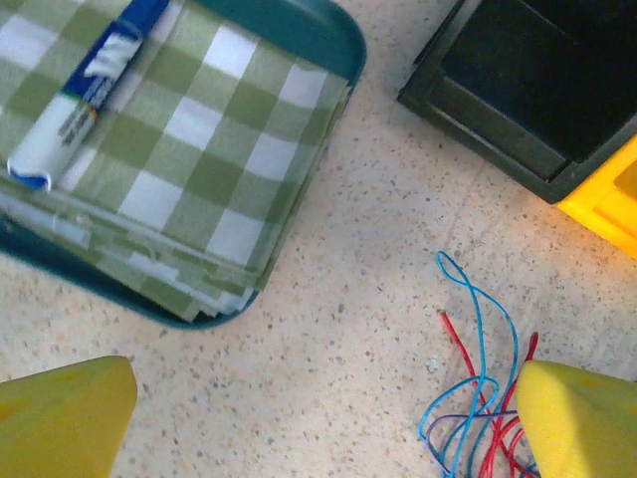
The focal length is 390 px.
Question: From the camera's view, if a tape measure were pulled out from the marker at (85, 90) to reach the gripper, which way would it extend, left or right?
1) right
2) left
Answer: 1

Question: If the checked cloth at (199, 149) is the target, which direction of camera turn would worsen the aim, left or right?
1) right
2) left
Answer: 1

